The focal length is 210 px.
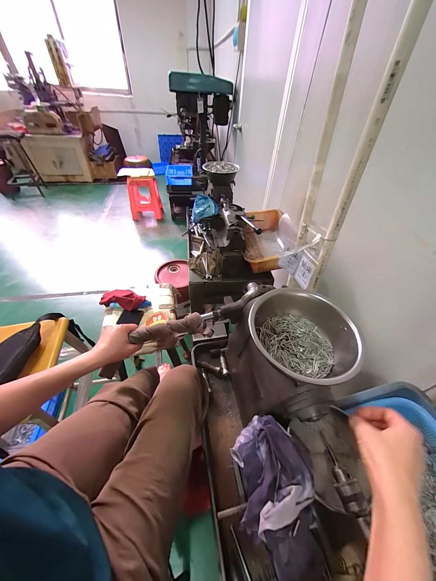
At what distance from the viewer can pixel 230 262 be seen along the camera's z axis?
98.3 centimetres

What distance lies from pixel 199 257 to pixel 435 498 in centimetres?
95.3

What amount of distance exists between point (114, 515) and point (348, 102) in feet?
3.818

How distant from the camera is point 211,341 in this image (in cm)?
68.6

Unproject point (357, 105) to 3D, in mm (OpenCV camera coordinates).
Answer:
(455, -605, 691)

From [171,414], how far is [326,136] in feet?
2.185

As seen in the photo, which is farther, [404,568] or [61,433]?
[61,433]

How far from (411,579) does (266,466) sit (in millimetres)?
161

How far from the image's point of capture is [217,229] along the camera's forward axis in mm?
984

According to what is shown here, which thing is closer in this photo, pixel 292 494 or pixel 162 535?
pixel 292 494

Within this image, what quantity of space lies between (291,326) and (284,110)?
7.238ft

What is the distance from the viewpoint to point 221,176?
100.9 cm

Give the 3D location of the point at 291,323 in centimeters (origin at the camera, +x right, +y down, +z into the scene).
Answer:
(14.6, 6.6, 42.3)

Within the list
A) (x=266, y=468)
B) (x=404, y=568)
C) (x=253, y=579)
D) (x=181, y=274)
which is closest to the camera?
(x=404, y=568)

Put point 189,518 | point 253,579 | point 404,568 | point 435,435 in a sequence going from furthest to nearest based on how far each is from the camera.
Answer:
point 189,518, point 435,435, point 253,579, point 404,568

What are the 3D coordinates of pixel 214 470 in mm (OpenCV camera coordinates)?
(-8, 407, 479)

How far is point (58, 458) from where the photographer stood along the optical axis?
0.377 meters

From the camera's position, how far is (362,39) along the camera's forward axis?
48.1 cm

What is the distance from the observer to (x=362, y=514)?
0.271 metres

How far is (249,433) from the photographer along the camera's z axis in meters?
0.363

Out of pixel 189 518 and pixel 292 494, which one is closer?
pixel 292 494

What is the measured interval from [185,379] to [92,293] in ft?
5.410

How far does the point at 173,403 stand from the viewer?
44.0 centimetres
